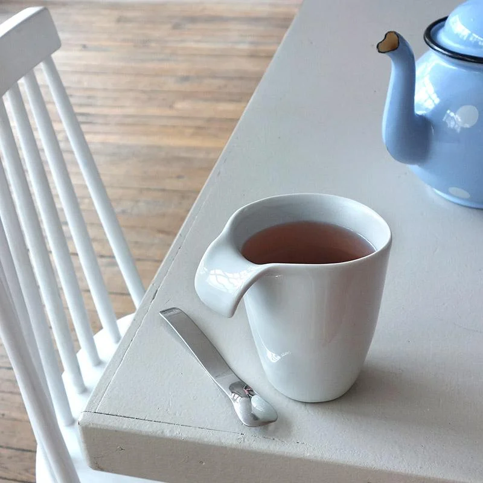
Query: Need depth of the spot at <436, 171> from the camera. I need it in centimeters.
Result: 70.6 centimeters from the camera.
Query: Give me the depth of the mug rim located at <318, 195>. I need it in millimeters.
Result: It's about 563 millimeters away.
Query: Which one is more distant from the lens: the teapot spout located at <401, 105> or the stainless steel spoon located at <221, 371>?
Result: The teapot spout is further away.
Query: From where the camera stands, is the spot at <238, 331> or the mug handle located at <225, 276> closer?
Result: The mug handle located at <225, 276> is nearer the lens.
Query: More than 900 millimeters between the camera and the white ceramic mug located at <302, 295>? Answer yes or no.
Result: No
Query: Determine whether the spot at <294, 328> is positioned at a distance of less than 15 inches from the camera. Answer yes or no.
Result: No
